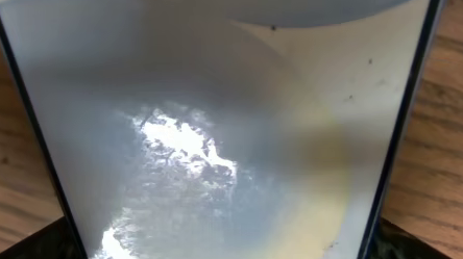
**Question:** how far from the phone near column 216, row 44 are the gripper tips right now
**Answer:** 0.055 meters

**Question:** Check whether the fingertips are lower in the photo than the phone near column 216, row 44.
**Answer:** yes

